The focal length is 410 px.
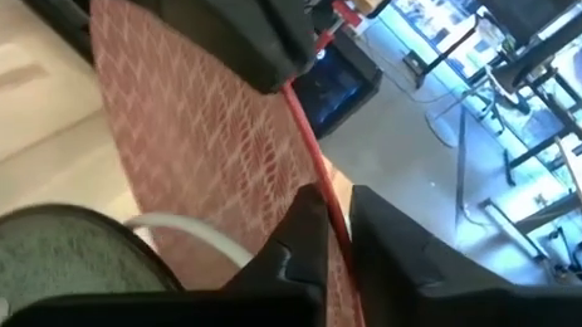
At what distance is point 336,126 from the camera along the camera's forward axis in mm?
2077

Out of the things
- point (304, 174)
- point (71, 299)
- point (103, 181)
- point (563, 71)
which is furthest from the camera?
point (563, 71)

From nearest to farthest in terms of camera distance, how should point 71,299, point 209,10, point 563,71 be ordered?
point 71,299 → point 209,10 → point 563,71

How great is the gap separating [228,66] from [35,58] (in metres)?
0.392

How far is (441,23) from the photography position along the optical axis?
3.838m

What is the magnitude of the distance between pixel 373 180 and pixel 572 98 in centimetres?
259.6

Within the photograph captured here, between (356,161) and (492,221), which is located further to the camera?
(492,221)

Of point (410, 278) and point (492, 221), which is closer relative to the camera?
point (410, 278)

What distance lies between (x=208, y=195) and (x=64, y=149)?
0.889 feet

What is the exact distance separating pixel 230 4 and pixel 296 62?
19 millimetres

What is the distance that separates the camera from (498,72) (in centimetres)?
312.3

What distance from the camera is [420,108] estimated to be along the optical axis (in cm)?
358.3

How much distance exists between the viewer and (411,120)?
10.861 feet

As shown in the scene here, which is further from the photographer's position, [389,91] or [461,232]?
[389,91]

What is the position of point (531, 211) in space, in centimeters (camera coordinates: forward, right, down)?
(375.6, 227.5, 45.8)

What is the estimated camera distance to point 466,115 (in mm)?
4254

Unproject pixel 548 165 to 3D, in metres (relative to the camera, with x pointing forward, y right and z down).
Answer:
(3.970, 2.608, 0.021)

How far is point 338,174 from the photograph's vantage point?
2.002ft

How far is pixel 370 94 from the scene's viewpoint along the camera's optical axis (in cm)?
191.7

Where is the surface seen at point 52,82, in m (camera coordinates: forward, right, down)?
(0.397, -0.229, -0.078)

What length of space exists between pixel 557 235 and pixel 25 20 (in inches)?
161.90

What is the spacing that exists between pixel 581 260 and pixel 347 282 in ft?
13.706

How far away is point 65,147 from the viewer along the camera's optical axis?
369 millimetres
